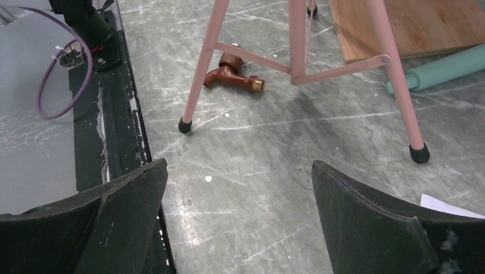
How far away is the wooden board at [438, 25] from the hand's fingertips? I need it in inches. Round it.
17 inches
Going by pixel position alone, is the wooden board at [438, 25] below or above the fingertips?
above
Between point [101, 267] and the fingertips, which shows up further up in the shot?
the fingertips
